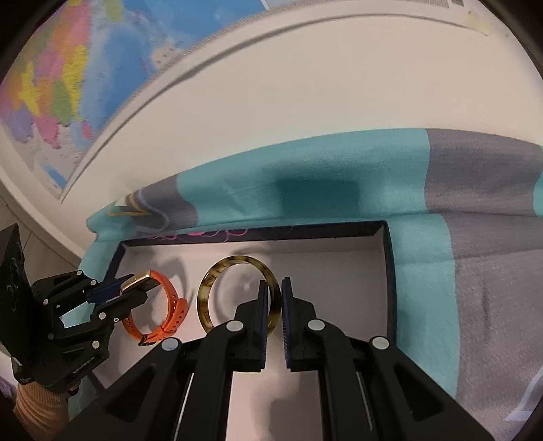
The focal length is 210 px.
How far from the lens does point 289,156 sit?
166mm

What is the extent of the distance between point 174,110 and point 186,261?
14.9cm

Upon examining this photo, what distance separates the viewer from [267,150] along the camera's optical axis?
0.173 meters

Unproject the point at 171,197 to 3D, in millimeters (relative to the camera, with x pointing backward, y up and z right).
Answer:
(-235, 46, -127)

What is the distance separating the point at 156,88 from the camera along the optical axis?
136 mm

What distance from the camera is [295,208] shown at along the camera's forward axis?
20.0cm

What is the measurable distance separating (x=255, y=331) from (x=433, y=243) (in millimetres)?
122

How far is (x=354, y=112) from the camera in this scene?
0.132 metres

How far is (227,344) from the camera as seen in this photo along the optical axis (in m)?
0.066

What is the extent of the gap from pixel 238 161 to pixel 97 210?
0.434m

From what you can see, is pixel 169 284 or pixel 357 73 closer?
pixel 357 73

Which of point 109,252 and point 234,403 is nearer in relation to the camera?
point 234,403

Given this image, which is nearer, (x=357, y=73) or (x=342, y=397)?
(x=342, y=397)

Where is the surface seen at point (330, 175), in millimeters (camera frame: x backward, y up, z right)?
(-163, 49, 47)

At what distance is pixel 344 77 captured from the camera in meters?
0.112

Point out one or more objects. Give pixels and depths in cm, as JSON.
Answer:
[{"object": "tray", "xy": [390, 271], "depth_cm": 9.1}]

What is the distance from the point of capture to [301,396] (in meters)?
0.094

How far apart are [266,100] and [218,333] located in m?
0.162
